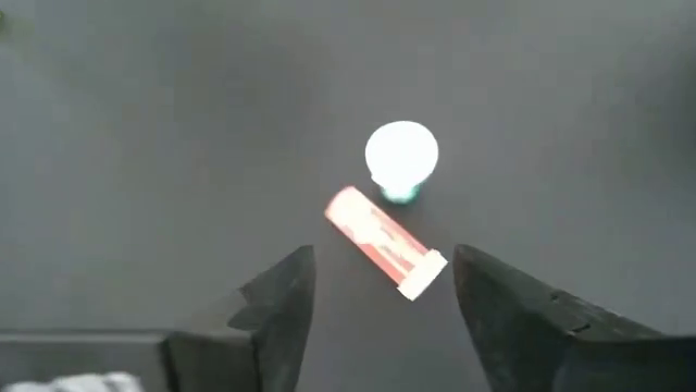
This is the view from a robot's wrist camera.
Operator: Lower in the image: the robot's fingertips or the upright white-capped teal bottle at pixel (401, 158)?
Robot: the robot's fingertips
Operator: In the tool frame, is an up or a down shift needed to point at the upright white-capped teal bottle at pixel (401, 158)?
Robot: up
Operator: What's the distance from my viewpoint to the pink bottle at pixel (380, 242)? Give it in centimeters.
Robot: 18.1 centimetres
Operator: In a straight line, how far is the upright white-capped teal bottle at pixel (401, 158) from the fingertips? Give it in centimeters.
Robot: 4.8 centimetres
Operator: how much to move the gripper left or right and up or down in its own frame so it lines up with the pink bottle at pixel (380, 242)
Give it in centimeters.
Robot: 0.5 centimetres right / 2.9 centimetres down
